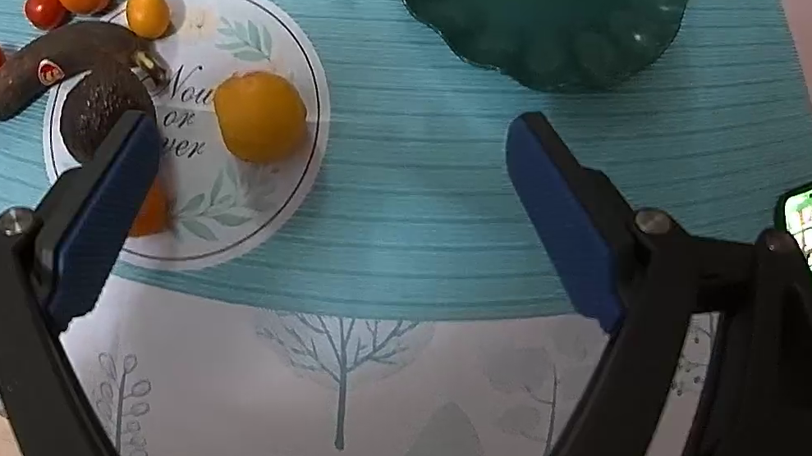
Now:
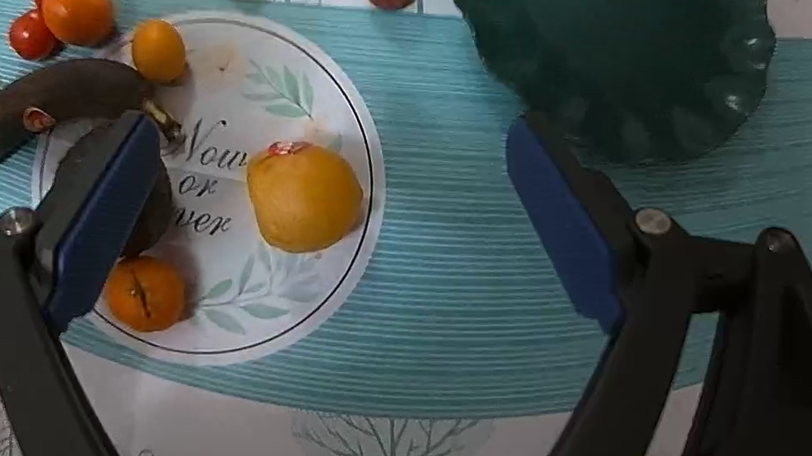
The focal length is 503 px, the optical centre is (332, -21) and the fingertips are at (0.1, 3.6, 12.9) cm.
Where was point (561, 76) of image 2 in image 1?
[482, 22]
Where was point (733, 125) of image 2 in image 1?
[644, 58]
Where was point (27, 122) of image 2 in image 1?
[40, 75]
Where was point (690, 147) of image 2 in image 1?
[600, 77]
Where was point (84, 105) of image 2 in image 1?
[88, 58]
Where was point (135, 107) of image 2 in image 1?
[129, 65]
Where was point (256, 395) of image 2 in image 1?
[224, 296]
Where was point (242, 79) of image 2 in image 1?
[215, 33]
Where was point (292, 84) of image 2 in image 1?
[255, 35]
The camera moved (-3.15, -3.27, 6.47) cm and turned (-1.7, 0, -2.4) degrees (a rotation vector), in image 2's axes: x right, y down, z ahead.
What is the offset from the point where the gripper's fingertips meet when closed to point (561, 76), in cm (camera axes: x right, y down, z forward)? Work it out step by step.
Match in image 1: (482, 22)
Lens distortion: too large to triangulate
Depth ≈ 25.7 cm
Right of the camera ≈ 12.8 cm
Down from the camera ≈ 5.5 cm
Offset = (right, down, depth) − fingertips = (12.8, 5.5, 25.7) − (0.1, 3.6, 12.9) = (12.7, 1.9, 12.8) cm
Between the fingers? no
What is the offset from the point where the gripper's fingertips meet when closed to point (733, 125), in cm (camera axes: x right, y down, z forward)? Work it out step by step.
Match in image 1: (644, 58)
Lens distortion: too large to triangulate
Depth ≈ 21.1 cm
Right of the camera ≈ 23.0 cm
Down from the camera ≈ 8.4 cm
Offset = (right, down, depth) − fingertips = (23.0, 8.4, 21.1) − (0.1, 3.6, 12.9) = (22.9, 4.8, 8.2) cm
Between the fingers? no
